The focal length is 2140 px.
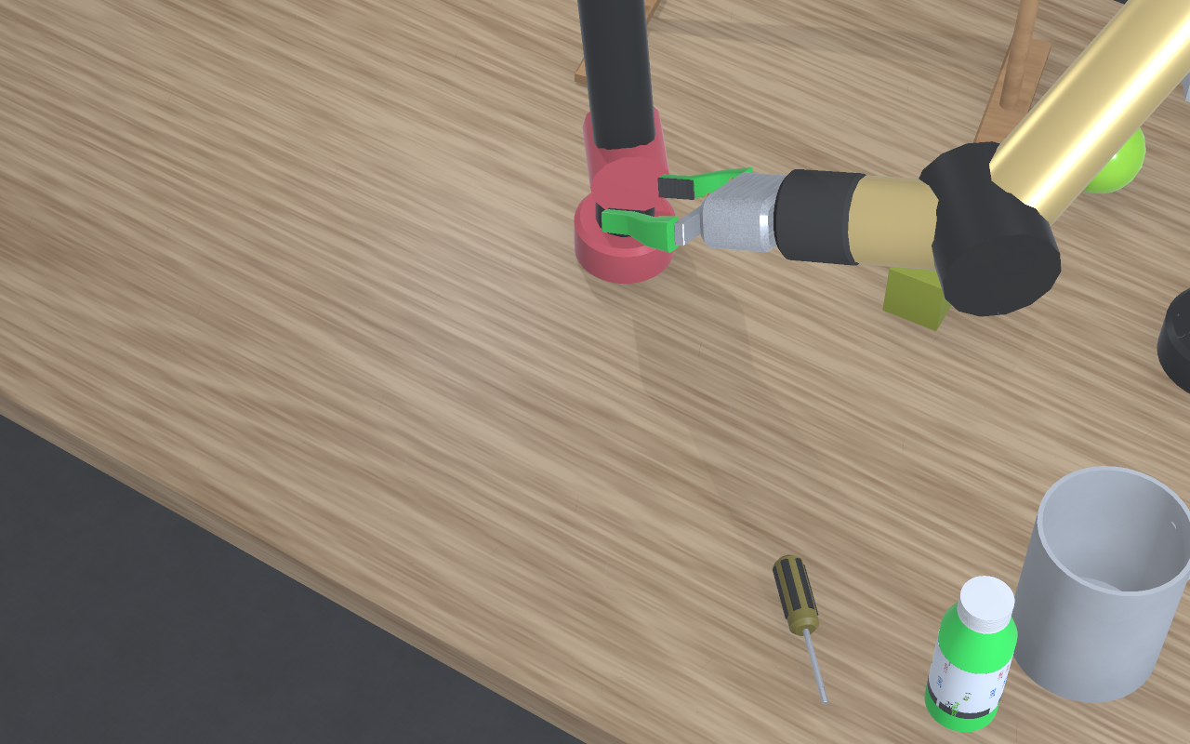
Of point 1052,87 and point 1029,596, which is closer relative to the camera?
point 1052,87

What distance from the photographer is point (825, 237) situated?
3.860ft

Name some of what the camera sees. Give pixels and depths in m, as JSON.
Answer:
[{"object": "screwdriver", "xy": [799, 606], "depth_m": 1.289}]

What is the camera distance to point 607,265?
1.467 m

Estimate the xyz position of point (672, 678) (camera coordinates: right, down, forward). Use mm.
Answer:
(46, 183, 1280)

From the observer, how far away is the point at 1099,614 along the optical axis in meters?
1.201

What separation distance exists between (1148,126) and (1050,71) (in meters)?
0.088

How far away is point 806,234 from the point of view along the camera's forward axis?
118.1cm

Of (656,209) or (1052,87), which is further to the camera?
(656,209)

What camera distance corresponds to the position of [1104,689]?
1259 millimetres

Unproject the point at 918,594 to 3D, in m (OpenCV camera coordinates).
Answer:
(0.199, 0.137, 1.319)

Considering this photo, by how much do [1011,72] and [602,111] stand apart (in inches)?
13.70

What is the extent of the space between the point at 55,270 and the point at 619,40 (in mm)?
443

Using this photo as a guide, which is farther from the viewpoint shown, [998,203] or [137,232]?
[137,232]

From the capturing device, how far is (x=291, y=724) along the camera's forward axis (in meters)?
2.077

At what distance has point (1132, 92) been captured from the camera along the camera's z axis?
1.124 metres

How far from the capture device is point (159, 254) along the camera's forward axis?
4.919 feet

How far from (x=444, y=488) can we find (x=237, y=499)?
132 mm
